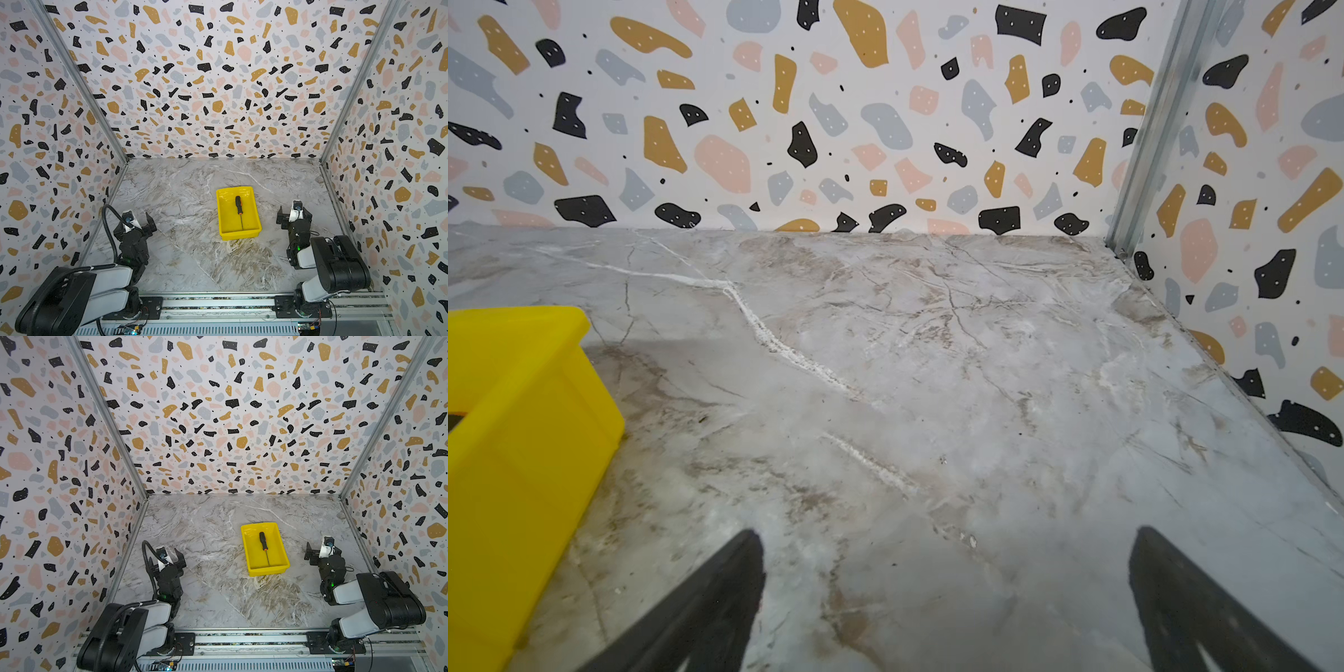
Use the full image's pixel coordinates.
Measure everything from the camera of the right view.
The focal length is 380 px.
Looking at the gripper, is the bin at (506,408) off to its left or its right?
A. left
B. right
A
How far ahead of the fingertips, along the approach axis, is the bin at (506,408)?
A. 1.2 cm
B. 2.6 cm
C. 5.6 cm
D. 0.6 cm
C
